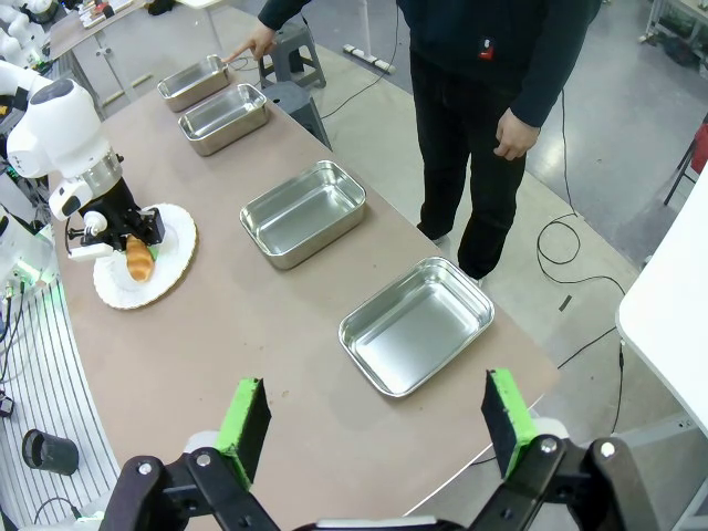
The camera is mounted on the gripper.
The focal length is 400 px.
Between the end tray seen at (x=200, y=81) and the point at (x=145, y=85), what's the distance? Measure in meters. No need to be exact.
2.6
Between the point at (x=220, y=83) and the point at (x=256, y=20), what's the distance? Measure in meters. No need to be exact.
2.9
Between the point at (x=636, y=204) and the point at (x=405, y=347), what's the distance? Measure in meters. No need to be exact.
1.8
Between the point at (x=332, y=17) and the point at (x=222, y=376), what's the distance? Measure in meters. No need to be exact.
3.4
